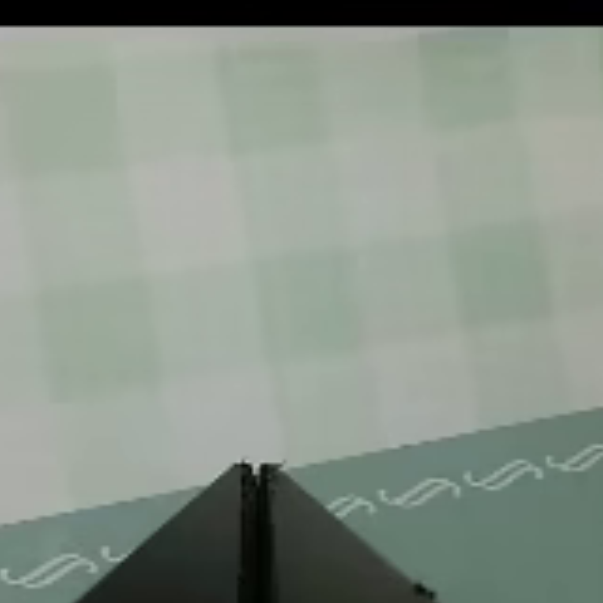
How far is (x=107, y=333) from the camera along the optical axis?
1.047 ft

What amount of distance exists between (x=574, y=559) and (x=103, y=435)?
0.189m

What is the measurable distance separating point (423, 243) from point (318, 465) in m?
0.094

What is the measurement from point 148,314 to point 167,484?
0.061 meters

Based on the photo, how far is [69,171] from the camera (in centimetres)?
32.2

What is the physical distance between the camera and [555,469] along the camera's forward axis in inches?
13.98

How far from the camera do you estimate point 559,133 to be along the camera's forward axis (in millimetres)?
371

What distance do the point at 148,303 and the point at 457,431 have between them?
0.416ft

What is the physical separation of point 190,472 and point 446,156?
0.156 metres

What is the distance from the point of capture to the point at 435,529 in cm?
34.0

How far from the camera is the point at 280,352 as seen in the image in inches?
13.13

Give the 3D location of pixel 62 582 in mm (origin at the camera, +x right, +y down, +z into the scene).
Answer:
(-83, 97, 306)

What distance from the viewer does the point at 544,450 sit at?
355 mm

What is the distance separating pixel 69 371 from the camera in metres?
0.314

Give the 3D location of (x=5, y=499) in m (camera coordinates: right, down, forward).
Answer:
(-0.102, 0.068, 0.304)

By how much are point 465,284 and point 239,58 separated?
121 millimetres

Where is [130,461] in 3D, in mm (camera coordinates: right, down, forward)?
(-61, 57, 316)

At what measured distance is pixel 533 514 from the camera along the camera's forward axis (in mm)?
351
